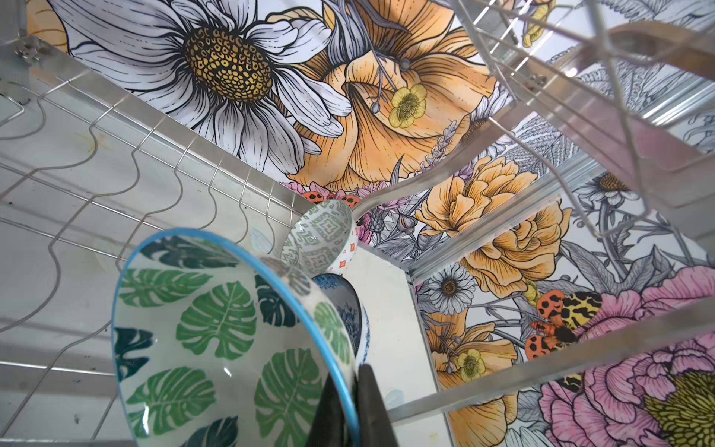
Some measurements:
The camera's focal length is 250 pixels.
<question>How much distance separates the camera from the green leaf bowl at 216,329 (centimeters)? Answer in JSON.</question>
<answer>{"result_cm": 13.5}</answer>
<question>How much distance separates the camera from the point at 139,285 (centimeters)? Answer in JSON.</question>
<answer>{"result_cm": 10.7}</answer>
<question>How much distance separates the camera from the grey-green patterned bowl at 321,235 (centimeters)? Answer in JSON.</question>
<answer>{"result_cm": 37.6}</answer>
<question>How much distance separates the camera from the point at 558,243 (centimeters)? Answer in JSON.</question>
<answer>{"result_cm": 48.5}</answer>
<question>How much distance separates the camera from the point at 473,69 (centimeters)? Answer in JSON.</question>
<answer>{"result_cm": 36.3}</answer>
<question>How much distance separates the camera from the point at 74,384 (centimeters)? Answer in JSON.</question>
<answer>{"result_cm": 18.4}</answer>
